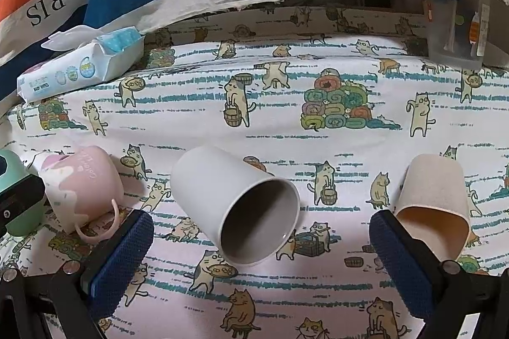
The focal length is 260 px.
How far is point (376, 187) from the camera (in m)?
0.275
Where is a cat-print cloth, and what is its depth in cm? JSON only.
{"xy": [327, 99], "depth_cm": 25.3}
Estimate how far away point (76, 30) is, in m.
0.271
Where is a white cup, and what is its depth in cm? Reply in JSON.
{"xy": [247, 210], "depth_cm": 26.4}
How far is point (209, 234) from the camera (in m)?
0.187
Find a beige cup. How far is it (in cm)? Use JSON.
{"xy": [425, 223], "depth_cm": 22.2}
